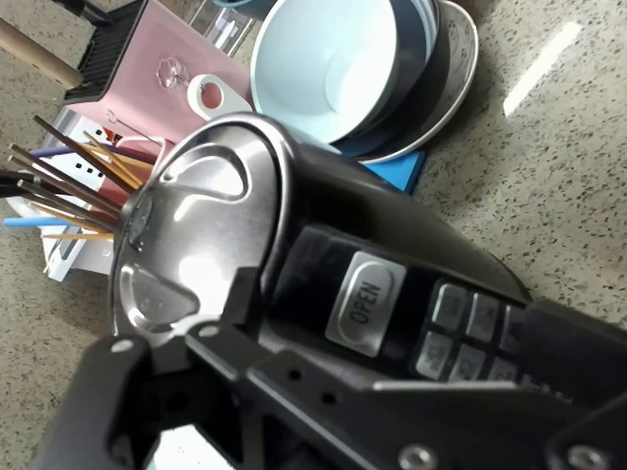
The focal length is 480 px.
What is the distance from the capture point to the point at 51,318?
575 millimetres

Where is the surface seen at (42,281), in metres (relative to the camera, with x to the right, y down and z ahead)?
(-0.355, 0.060, 0.619)

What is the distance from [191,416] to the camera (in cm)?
11.3

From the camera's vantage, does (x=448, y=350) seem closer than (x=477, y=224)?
Yes

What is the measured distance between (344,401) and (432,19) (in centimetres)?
38.1

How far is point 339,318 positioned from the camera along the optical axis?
150 millimetres

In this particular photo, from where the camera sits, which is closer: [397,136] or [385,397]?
[385,397]

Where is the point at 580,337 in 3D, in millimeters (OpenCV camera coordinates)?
(71, 27, 129)

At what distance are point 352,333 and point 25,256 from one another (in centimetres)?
63.2

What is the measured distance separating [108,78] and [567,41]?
0.362 metres

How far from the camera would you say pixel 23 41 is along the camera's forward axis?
0.357 meters

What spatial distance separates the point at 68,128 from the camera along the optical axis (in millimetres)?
730

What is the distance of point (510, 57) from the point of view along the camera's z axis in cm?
41.9

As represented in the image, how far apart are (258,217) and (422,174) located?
294 mm

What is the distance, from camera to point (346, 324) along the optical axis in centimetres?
14.9

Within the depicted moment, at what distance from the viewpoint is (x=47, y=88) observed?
732mm

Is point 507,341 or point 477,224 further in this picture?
point 477,224

